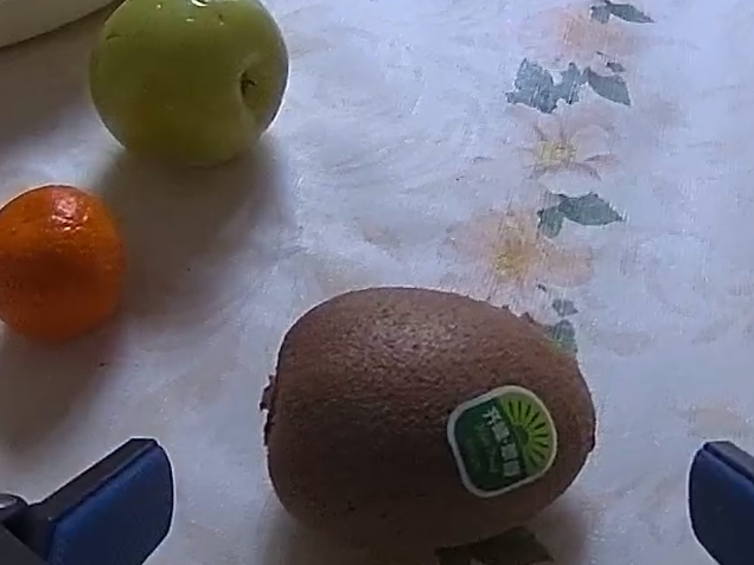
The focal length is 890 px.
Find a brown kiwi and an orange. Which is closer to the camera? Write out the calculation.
Brown kiwi: at (428, 419), depth: about 14.9 cm
Orange: at (53, 248), depth: about 18.5 cm
Depths: 14.9 < 18.5
Answer: brown kiwi
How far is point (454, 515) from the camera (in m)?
0.15
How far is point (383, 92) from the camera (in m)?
0.26
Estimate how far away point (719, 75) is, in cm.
26.4
